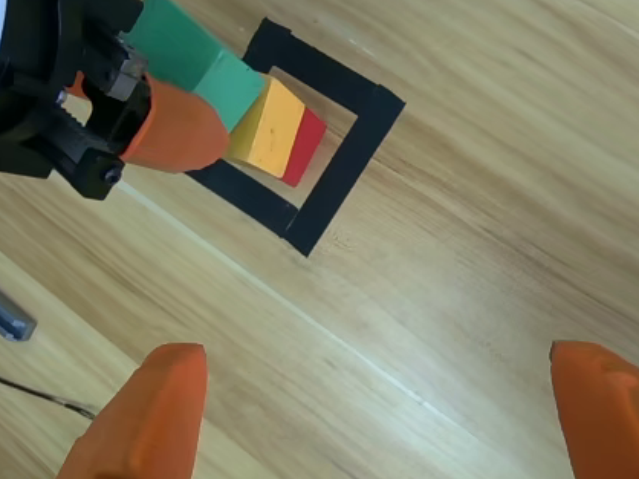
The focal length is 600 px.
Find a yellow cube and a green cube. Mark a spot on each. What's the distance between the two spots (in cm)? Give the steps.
Yellow cube: pixel (262, 140), depth ≈ 27.3 cm
Green cube: pixel (188, 57), depth ≈ 22.3 cm
Difference across the image ≈ 2.5 cm
Depth difference = 27.3 − 22.3 = 5.0 cm
Straight-line distance = √(difference across the image² + depth difference²) = √(2.5² + 5.0²) = 5.6 cm
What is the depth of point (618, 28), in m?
0.300
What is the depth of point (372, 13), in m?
0.333
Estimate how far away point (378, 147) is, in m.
0.336
